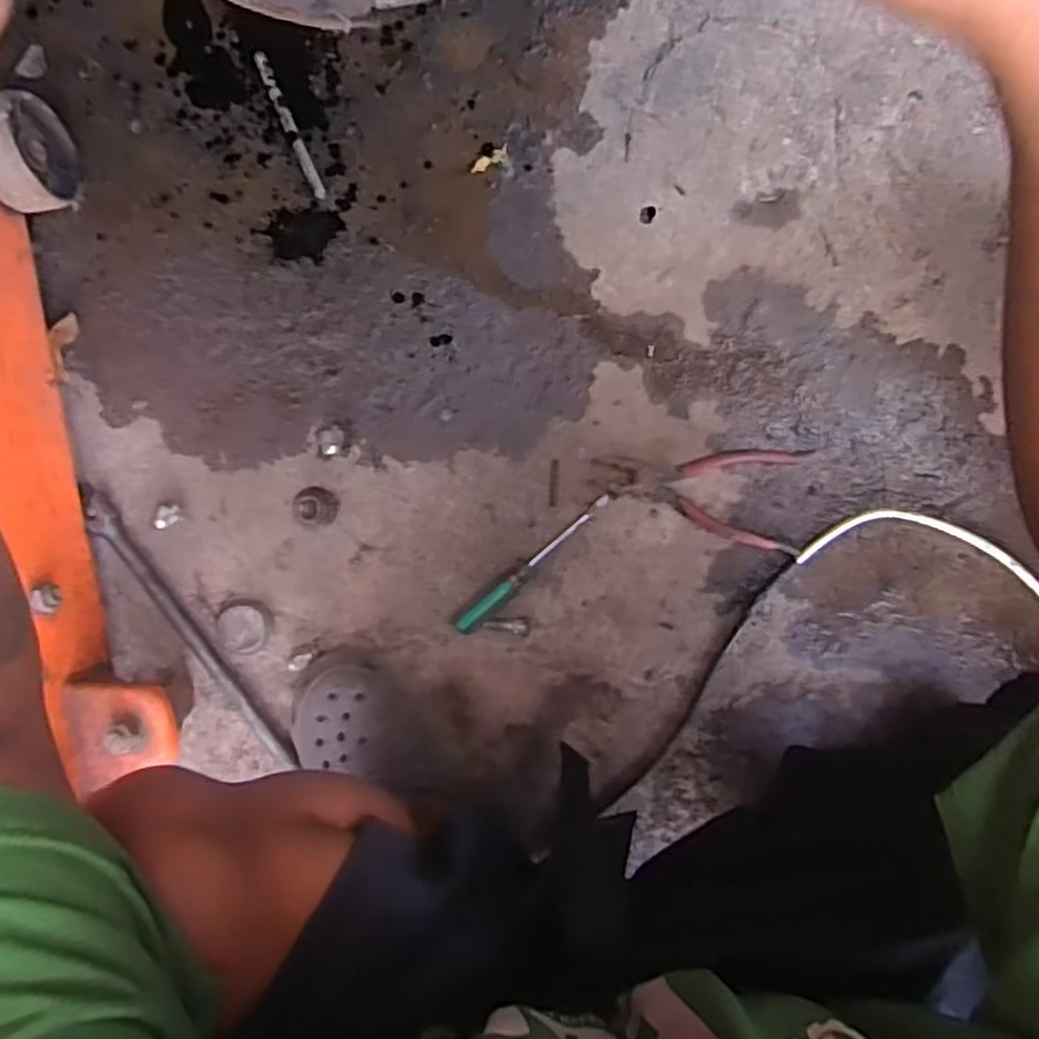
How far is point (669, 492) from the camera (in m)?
0.679
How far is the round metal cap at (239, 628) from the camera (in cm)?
70.1
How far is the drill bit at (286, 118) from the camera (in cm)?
68.4
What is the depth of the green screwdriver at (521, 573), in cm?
69.8
